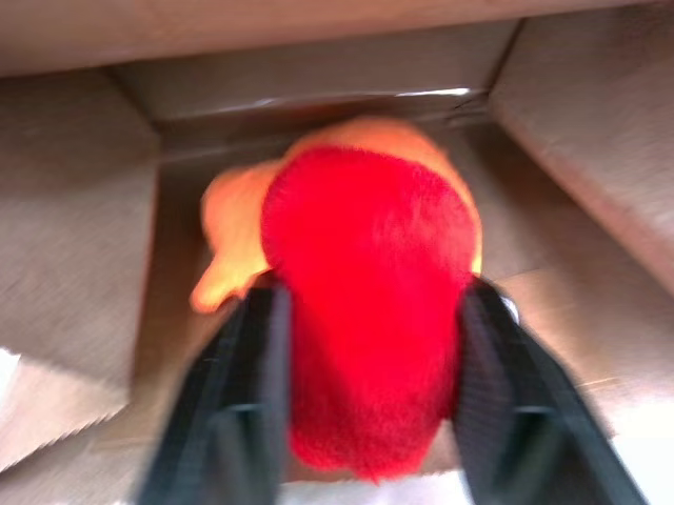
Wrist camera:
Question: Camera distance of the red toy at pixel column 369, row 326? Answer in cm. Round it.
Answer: 7 centimeters

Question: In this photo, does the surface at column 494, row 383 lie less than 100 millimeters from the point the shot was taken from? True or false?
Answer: True

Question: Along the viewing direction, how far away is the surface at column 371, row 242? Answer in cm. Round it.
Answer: 8 centimeters

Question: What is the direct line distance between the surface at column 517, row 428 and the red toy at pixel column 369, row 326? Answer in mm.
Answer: 28 millimeters

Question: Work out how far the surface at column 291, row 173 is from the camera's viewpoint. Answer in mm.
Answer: 93 millimeters

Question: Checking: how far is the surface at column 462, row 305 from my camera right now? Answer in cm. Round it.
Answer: 8 centimeters

